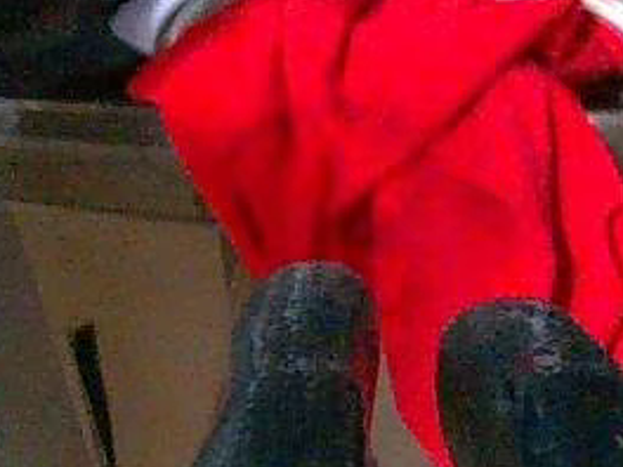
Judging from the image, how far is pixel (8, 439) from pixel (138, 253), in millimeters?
217 mm
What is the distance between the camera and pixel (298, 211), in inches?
14.8 in
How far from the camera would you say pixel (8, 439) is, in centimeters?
59.7 cm
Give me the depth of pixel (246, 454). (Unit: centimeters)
6.8 cm
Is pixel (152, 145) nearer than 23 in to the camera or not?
yep
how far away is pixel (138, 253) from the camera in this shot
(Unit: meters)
0.452 m
